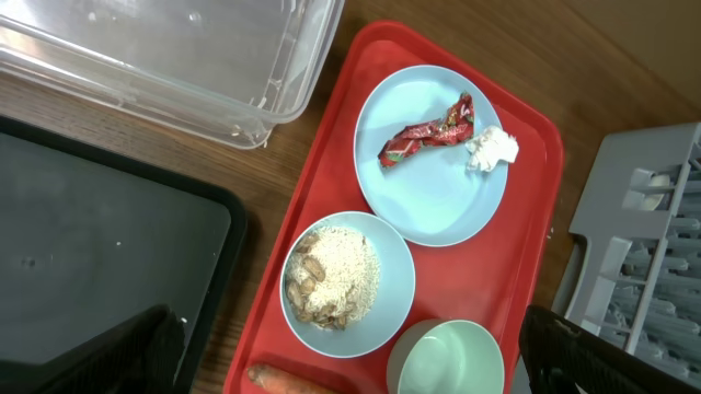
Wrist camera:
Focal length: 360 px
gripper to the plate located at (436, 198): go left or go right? right
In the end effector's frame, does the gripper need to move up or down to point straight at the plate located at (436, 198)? down
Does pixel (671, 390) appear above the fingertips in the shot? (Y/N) N
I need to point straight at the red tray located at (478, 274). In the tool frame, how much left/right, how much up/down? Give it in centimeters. 14.2 centimeters right, then 18.0 centimeters down
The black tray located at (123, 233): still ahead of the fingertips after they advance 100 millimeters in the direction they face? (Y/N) Y
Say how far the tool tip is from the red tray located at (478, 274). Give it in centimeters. around 33.9 centimeters
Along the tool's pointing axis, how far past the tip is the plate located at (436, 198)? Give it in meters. around 0.268 meters
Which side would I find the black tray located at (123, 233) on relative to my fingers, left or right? left
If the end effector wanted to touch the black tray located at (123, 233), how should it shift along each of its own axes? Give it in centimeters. 17.5 centimeters left, then 7.2 centimeters down, then 16.0 centimeters forward
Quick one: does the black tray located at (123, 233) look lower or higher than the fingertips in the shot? higher
